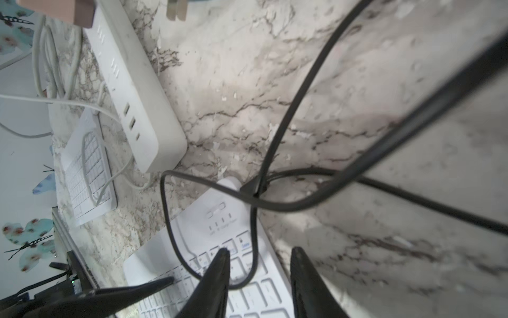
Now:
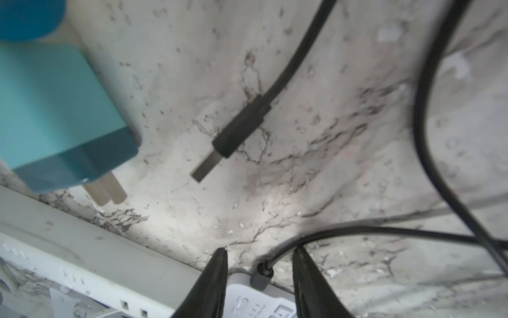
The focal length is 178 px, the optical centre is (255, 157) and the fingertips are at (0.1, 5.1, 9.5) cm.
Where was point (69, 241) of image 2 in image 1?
[129, 49]
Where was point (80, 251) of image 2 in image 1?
[130, 58]
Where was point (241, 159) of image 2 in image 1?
[266, 30]
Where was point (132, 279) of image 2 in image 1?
[144, 94]
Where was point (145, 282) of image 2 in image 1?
[149, 101]
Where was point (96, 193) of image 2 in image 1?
[171, 9]
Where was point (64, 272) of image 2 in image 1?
[114, 62]
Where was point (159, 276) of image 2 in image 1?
[158, 108]
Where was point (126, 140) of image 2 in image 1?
out of view
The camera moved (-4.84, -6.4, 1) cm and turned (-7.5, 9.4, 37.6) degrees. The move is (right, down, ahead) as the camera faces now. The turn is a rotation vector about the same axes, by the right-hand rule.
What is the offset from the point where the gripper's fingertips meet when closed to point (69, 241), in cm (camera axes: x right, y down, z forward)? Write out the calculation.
Match in image 1: (129, 49)
Lens distortion: small, but non-square pixels can throw off triangulation
Depth ≈ 11.8 cm
Right of the camera ≈ -12.4 cm
Down from the camera ≈ 5.2 cm
From the fingertips = (right, down, depth) - fingertips = (-12.4, 5.2, 11.8) - (0.1, 5.1, 9.5) = (-12.5, 0.1, 2.3) cm
Would closing now pinch that exact spot? no
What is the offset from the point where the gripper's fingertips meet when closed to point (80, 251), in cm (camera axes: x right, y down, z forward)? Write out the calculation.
Match in image 1: (130, 58)
Lens distortion: small, but non-square pixels can throw off triangulation
Depth ≈ 11.5 cm
Right of the camera ≈ -11.3 cm
Down from the camera ≈ 5.7 cm
From the fingertips = (right, down, depth) - fingertips = (-11.3, 5.7, 11.5) - (0.1, 5.1, 9.5) = (-11.4, 0.6, 2.0) cm
Would closing now pinch that exact spot? no
